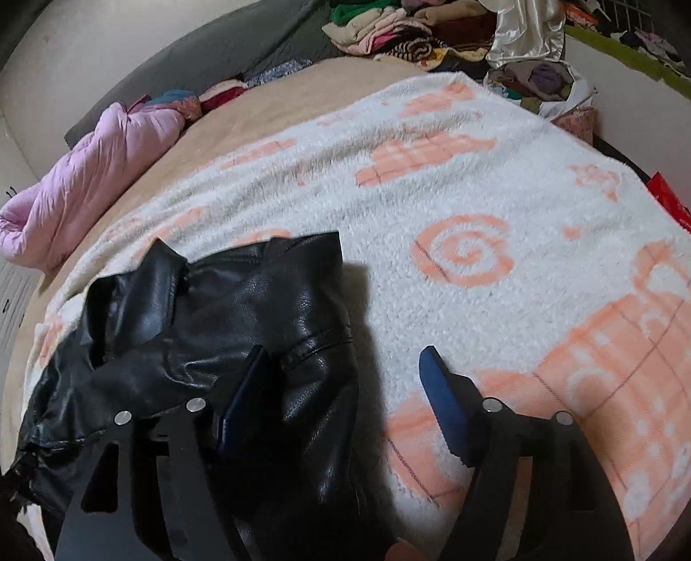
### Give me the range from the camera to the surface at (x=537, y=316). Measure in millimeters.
117 mm.

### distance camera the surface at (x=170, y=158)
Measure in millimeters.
656 mm.

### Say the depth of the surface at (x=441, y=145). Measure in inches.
9.4 in.

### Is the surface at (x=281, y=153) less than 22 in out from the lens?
Yes.

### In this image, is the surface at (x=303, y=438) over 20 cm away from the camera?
No.

